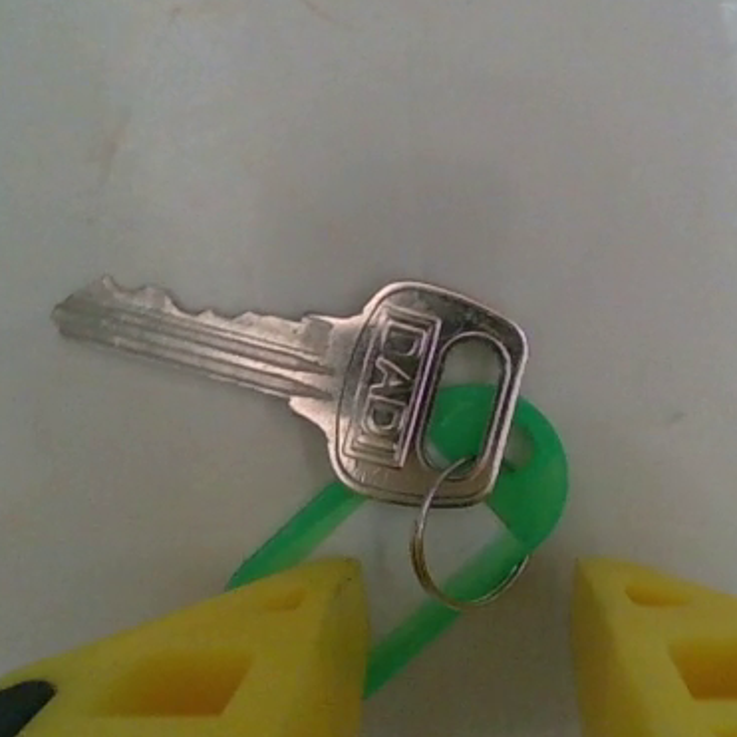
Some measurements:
> Which side of the green plastic tag at x=547, y=463, right or left from the camera's view, is farther from the key at x=217, y=350 for a hand to reach in?
right
> In the picture, is moving to the green plastic tag at x=547, y=463 from the centre a move away from or towards the left edge?
away from
> Which way, left or right, should you tell someone standing behind the camera and facing the same way to turn so the key at x=217, y=350 is straight ahead?
left
